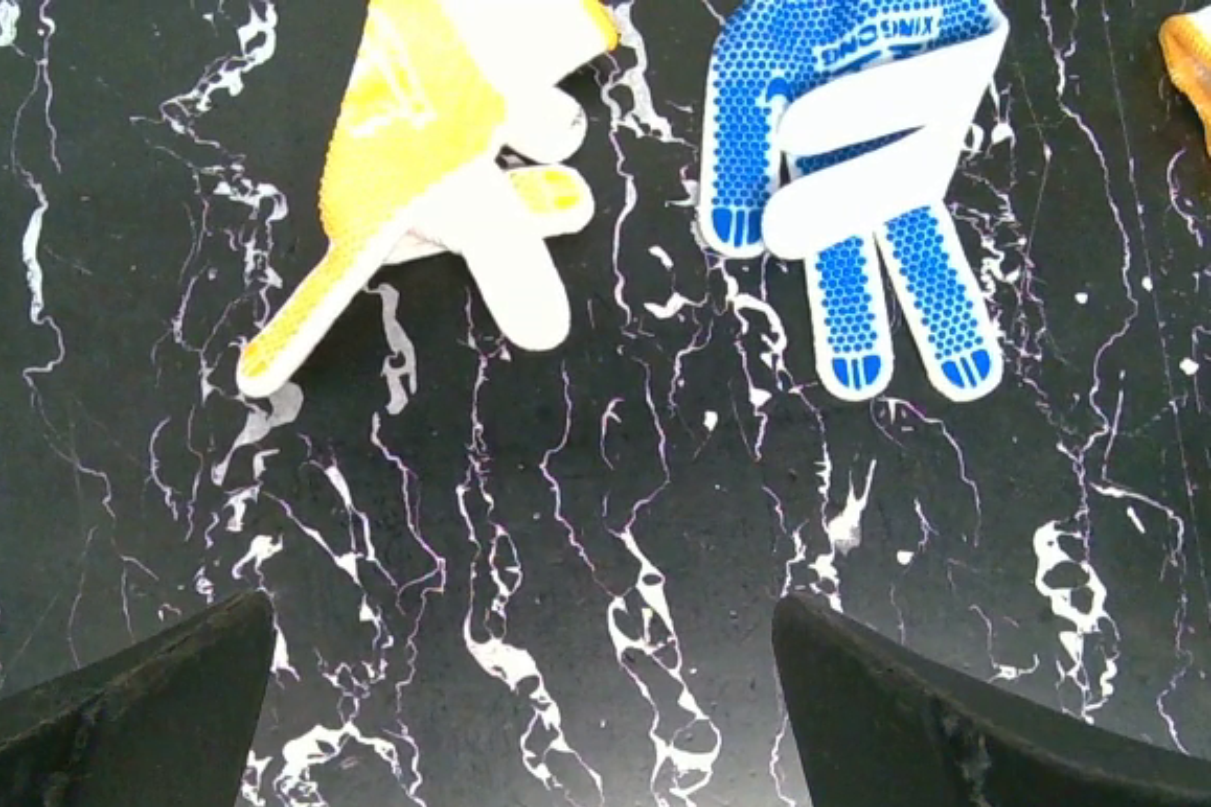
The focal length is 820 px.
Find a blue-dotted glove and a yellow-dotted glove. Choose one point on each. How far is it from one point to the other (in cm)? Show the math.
Blue-dotted glove: at (856, 95), depth: about 30.5 cm
Yellow-dotted glove: at (454, 78), depth: about 30.1 cm
Offset in the image plane: about 15.1 cm
Depth offset = 30.5 - 30.1 = 0.4 cm
Total distance = sqrt(offset in the image plane^2 + depth offset^2) = sqrt(15.1^2 + 0.4^2) = 15.1 cm
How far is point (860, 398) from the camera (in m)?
0.31
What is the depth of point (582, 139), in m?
0.33
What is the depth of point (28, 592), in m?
0.32
